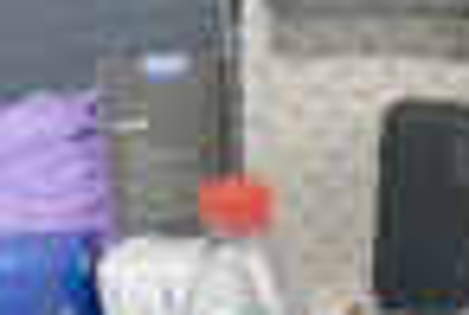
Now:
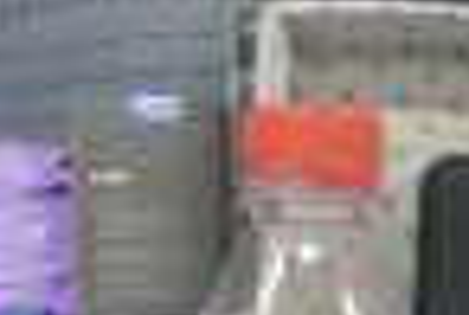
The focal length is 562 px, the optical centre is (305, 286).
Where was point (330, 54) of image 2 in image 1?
[307, 11]
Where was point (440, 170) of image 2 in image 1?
[395, 111]
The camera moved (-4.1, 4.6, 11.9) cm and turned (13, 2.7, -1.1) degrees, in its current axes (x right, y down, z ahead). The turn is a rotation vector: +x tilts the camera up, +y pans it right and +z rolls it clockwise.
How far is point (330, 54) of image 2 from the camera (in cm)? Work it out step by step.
Match in image 1: (307, 11)
Lens distortion: too large to triangulate
Depth by eye ≈ 46.1 cm
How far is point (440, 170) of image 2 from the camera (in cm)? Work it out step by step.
Match in image 1: (395, 111)
Lens distortion: too large to triangulate
Depth by eye ≈ 40.1 cm
